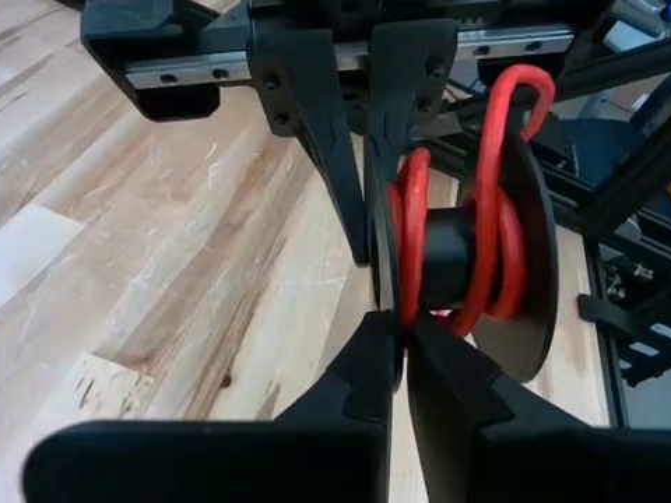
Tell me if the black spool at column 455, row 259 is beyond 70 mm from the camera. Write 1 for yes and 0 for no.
1
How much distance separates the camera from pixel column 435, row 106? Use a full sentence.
From where the picture was taken, pixel column 435, row 106 is about 179 mm away.
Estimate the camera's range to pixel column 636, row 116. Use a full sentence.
Pixel column 636, row 116 lies at roughly 1356 mm from the camera.
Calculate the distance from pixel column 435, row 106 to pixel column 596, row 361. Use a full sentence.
The actual distance between pixel column 435, row 106 and pixel column 596, row 361 is close to 304 mm.
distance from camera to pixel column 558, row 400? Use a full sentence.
The camera sees pixel column 558, row 400 at a depth of 337 mm.
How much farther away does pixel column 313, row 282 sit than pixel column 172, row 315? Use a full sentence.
Along the viewing axis, pixel column 313, row 282 lies beyond pixel column 172, row 315 by 48 mm.
